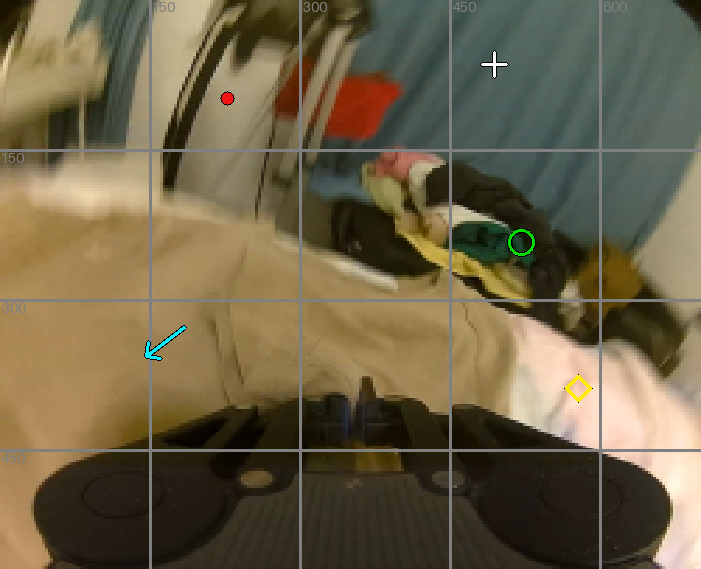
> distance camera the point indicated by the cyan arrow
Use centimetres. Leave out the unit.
15.9
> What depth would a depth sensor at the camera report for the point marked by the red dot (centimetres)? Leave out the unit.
114.0
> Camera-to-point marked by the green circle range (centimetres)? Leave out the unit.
90.7
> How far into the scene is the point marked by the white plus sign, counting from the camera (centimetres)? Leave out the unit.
93.1
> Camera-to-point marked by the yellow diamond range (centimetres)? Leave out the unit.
31.9
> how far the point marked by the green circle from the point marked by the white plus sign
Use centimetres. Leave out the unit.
75.0
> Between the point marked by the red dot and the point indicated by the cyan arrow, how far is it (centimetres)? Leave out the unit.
143.5
